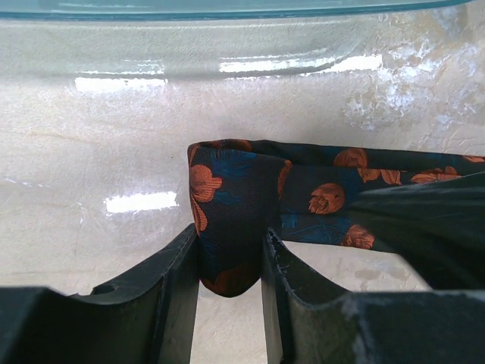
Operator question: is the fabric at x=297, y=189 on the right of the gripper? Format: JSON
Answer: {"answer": true}
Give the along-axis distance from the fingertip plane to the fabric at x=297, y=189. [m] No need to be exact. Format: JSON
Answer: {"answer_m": 0.04}
